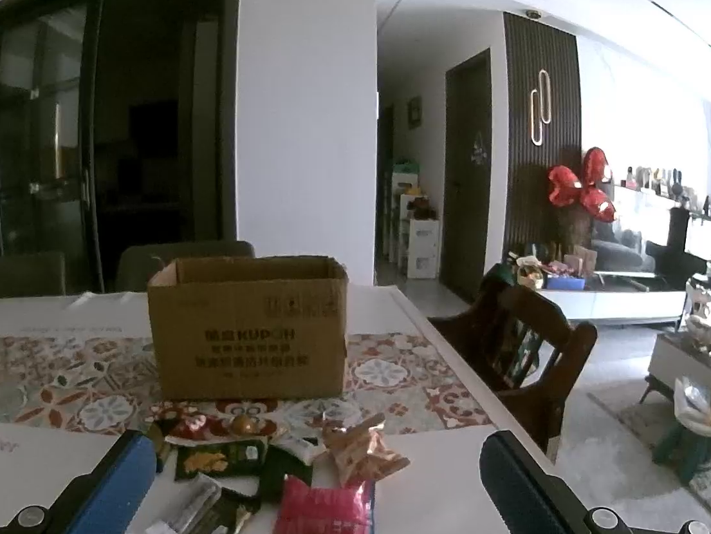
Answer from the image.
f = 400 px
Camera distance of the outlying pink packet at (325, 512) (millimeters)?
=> 286 mm
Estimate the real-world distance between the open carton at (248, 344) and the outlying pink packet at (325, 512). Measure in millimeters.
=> 222 mm
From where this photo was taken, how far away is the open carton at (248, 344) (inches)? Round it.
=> 18 in
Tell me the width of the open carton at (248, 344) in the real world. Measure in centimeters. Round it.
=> 23 cm
